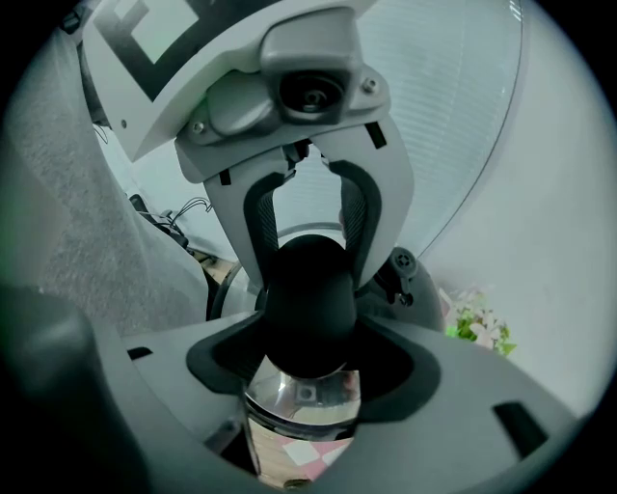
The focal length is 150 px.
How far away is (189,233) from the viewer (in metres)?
1.142

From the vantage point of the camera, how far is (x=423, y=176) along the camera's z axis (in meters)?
0.349

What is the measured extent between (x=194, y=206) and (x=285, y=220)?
25.63 inches

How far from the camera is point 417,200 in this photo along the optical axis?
1.361 ft

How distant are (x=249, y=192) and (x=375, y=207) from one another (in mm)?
79

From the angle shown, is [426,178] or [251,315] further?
[426,178]

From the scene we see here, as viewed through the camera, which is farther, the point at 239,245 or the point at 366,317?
the point at 239,245

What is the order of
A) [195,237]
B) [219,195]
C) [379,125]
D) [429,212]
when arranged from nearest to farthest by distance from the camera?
1. [379,125]
2. [219,195]
3. [429,212]
4. [195,237]

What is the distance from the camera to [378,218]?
8.7cm

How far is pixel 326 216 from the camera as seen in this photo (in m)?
0.589

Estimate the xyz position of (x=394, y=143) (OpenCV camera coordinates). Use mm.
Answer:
(47, -56, 64)

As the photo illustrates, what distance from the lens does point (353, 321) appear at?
0.251 feet

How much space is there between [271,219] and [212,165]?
2.30 inches

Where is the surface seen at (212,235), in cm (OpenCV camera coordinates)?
(-76.1, -6.7, 102.6)

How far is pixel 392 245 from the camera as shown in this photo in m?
0.097

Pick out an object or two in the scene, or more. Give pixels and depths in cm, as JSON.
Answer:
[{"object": "handle", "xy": [307, 299], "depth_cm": 8.4}]

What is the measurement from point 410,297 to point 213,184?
7.13 inches

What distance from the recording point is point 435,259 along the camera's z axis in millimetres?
543
